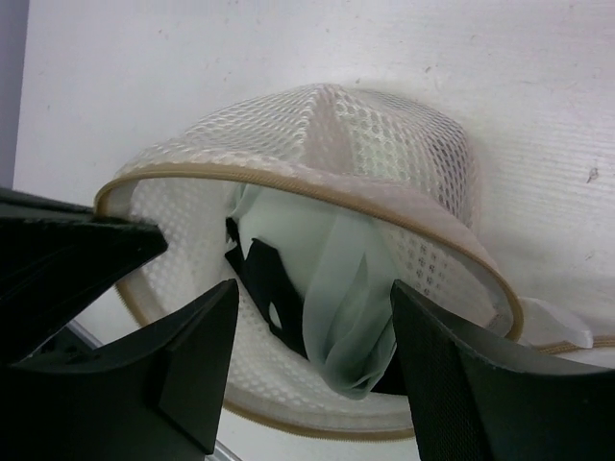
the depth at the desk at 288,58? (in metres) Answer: 0.266
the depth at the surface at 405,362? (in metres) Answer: 0.127
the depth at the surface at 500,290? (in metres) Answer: 0.144
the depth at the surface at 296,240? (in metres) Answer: 0.163
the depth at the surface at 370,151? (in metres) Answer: 0.149
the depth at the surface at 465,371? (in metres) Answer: 0.076
